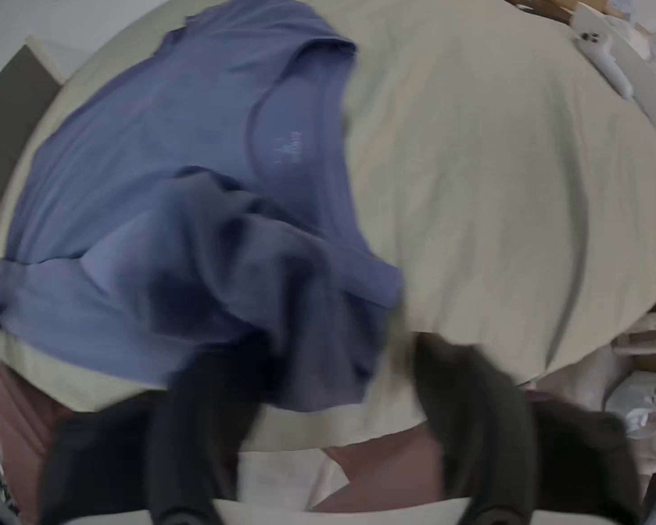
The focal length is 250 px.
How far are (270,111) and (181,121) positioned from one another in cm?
8.8

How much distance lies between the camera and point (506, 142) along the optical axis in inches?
5.04

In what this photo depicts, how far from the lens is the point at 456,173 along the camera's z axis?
0.420 feet

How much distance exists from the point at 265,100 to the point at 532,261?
8.35 inches

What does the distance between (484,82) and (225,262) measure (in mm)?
225

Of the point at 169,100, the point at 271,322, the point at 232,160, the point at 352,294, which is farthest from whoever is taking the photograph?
the point at 169,100

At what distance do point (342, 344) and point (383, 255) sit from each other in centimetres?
4.7

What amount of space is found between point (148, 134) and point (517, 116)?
0.32 meters

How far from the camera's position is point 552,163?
4.70 inches

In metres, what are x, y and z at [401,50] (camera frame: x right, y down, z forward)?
(0.063, -0.181, 0.162)

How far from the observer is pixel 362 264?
124mm

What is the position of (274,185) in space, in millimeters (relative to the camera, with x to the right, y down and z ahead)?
(-32, -46, 146)

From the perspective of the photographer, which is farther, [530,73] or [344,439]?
[530,73]

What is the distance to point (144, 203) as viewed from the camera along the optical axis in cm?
16.6

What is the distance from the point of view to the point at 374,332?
117mm

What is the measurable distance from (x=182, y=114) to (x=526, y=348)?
0.997ft

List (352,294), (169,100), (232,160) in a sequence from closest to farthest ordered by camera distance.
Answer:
(352,294) < (232,160) < (169,100)

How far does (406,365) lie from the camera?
11.1 centimetres

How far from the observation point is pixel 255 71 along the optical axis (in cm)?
17.4

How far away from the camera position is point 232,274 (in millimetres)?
104

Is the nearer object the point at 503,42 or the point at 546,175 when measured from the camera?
the point at 546,175

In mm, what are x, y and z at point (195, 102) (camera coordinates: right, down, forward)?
(-123, -140, 179)

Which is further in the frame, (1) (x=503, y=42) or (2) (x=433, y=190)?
(1) (x=503, y=42)
